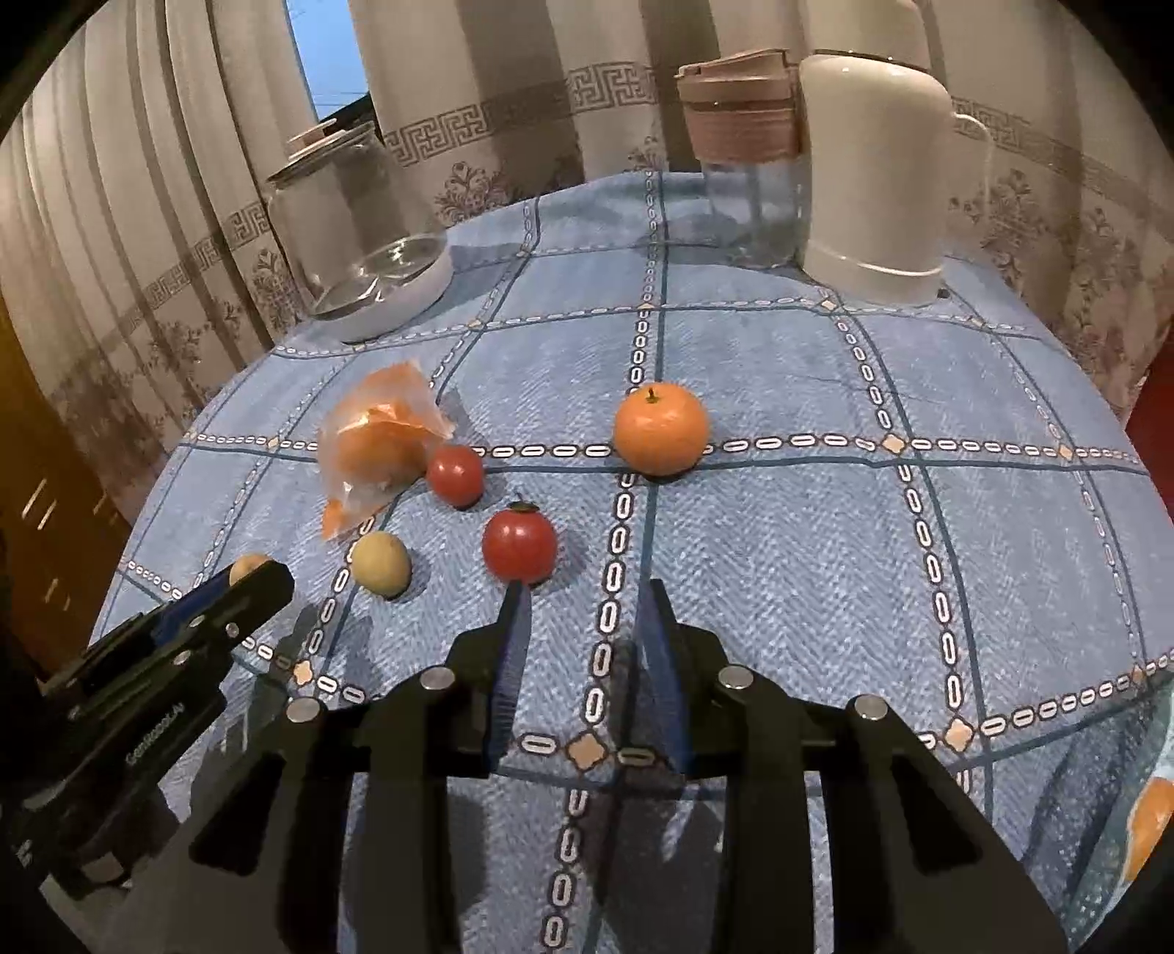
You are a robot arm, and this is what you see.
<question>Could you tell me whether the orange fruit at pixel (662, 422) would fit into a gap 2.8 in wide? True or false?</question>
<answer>True.</answer>
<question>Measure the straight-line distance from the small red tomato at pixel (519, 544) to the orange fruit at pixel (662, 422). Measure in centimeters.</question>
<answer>The distance is about 7.3 cm.</answer>
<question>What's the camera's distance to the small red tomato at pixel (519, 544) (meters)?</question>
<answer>0.161 m, roughly.</answer>
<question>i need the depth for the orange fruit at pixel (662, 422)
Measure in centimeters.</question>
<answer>It's about 17.5 cm away.</answer>
